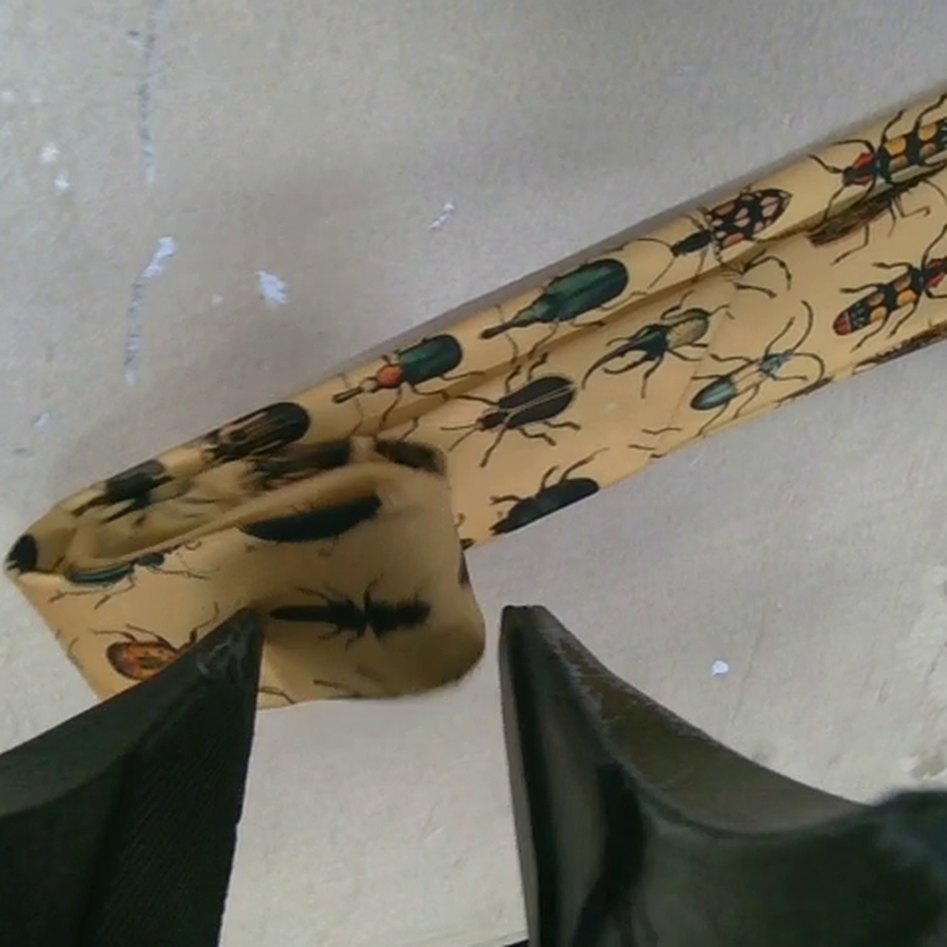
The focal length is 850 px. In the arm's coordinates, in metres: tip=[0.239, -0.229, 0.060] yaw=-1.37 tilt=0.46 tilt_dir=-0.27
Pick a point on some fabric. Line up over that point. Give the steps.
Fabric: pixel (308, 517)
Going straight down, the gripper lands at: (396, 625)
Error right in the image ≈ -0.014 m
Error up in the image ≈ 0.019 m
Image right, in the arm's axes = (cos(yaw), sin(yaw)) = (cos(-1.37), sin(-1.37)) = (0.199, -0.980)
Image up, in the arm's axes = (-sin(yaw), cos(yaw)) = (0.980, 0.199)
Move = error right · image right + error up · image up = -0.014 · (0.199, -0.980) + 0.019 · (0.980, 0.199) = (0.016, 0.018) m
New position = tip + move = (0.239, -0.229) + (0.016, 0.018) = (0.255, -0.211) m
Distance to move = √(0.016² + 0.018²) = 0.024 m
Lined up to begin with (within 0.02 m)? 0.024 ≥ 0.02, so no
